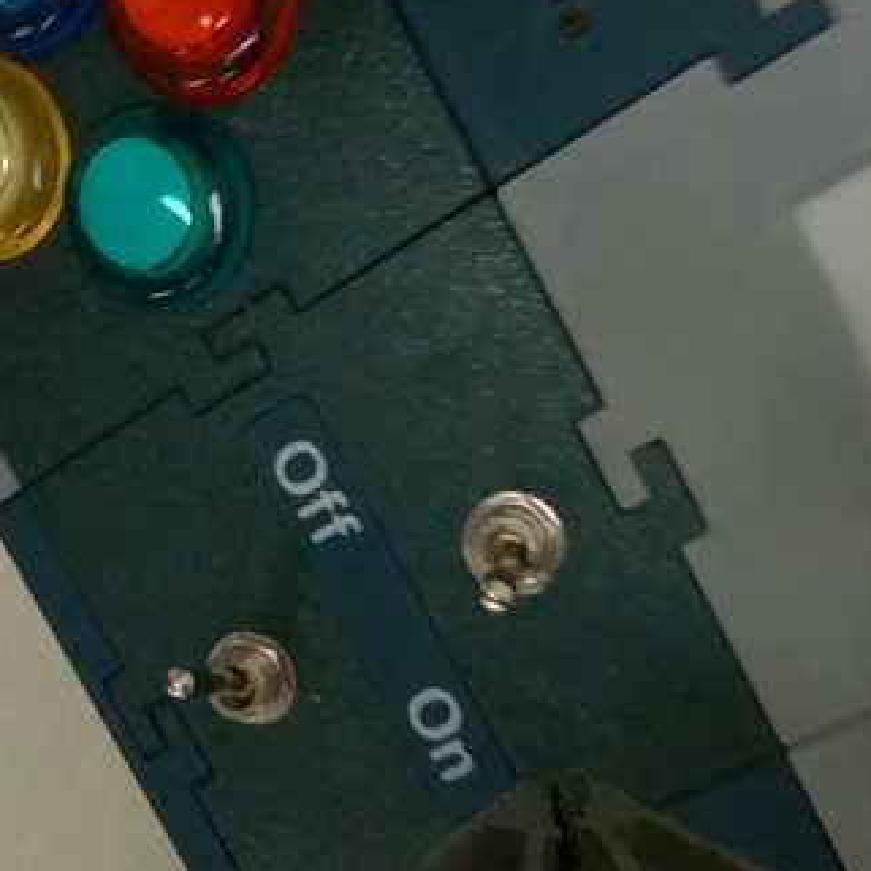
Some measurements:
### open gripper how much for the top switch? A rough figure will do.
17 mm.

